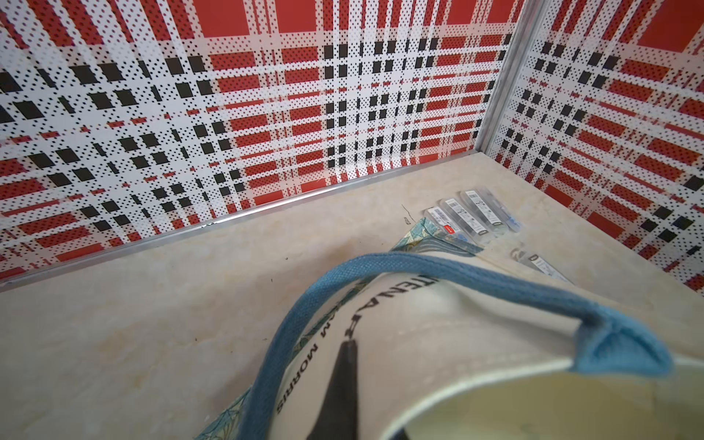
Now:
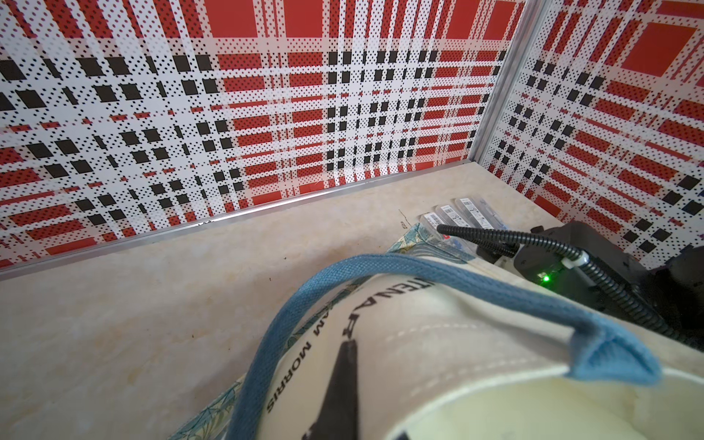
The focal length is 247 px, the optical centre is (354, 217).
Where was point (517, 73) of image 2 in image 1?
[524, 57]
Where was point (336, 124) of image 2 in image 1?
[335, 120]
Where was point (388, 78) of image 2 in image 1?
[388, 70]
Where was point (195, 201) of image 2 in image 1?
[197, 203]
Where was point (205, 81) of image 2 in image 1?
[199, 83]
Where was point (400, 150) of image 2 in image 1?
[403, 143]
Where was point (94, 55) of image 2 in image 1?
[87, 63]
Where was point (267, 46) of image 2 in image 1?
[260, 43]
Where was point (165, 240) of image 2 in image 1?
[169, 244]
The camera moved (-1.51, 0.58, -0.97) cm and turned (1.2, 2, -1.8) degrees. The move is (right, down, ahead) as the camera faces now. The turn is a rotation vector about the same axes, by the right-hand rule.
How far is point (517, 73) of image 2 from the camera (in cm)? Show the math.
Same point in image 1: (524, 57)
Lens distortion: small, but non-square pixels can throw off triangulation
Depth by eye ≈ 68.3 cm
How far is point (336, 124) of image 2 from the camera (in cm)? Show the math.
Same point in image 1: (335, 120)
Lens distortion: small
Without the rotation = (335, 120) rotated by (-1.2, -2, 1.8) degrees = (329, 125)
Parallax in x = 329 - 336 = -7 px, too small to triangulate
Depth by eye ≈ 58.6 cm
